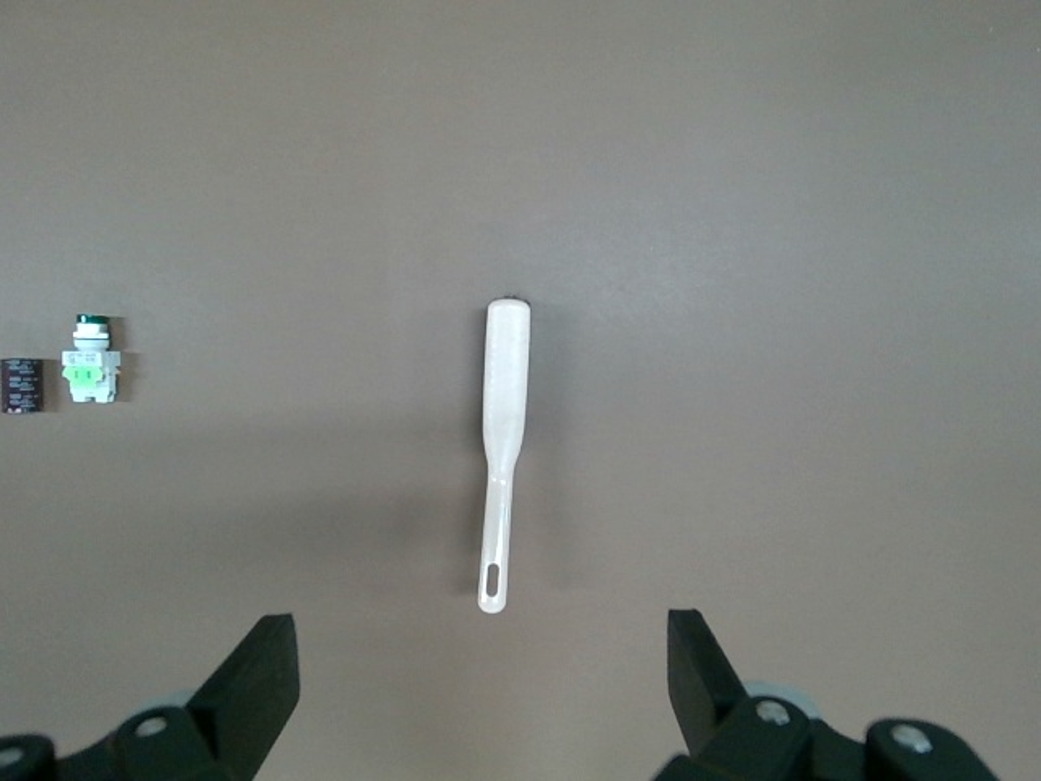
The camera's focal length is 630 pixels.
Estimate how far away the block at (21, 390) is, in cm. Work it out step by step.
Real size: about 5.4 cm
Endpoints: (21, 358), (21, 414)
Apparent size = 414 - 358 = 56 px
Distance from the camera = focal length * real size / apparent size = 630 * 5.4 / 56 = 60.8 cm
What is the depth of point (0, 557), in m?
0.65
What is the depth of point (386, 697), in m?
0.66
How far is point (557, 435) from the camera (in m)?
0.64
